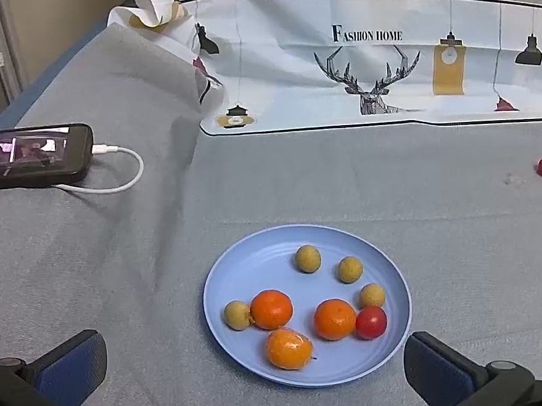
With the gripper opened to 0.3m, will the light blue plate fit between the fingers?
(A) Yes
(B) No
A

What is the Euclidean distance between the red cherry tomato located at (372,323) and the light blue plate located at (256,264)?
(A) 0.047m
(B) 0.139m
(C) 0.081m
B

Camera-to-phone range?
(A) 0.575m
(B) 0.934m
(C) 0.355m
C

